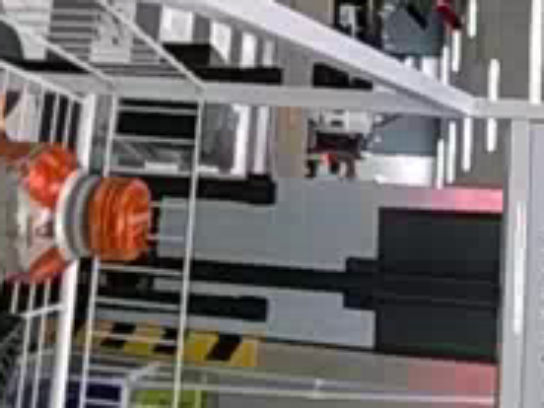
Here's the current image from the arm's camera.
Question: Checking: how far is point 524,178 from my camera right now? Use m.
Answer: I'd estimate 0.48 metres.

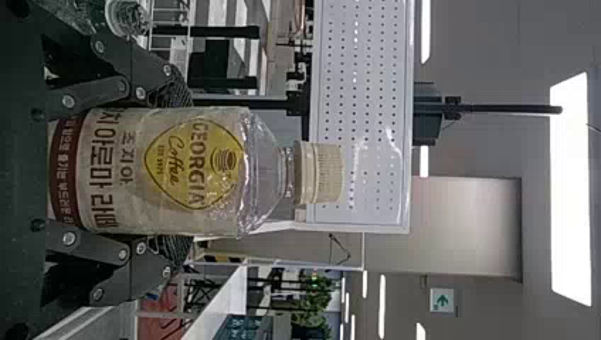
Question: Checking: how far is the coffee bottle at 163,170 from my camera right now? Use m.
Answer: I'd estimate 0.12 metres.

